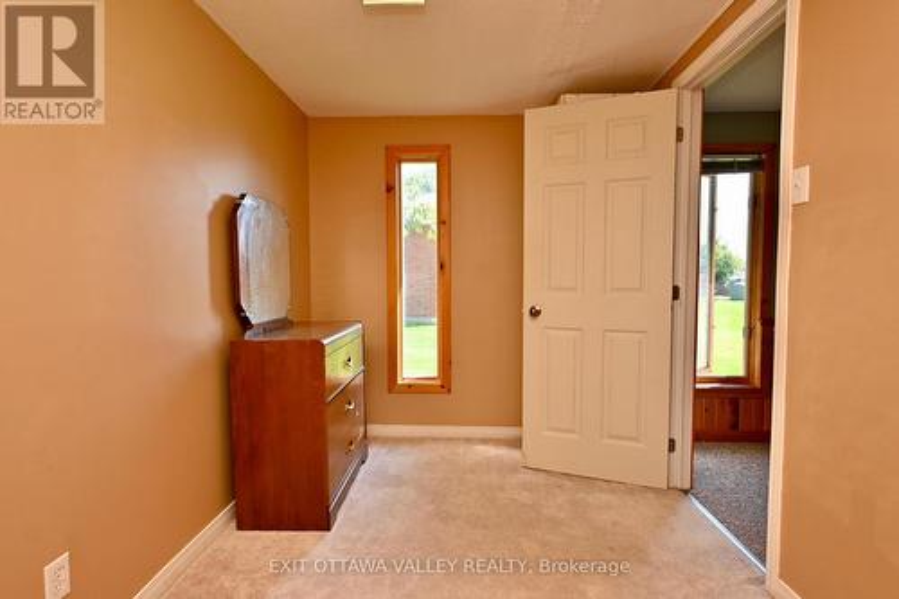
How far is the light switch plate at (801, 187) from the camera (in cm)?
153.3
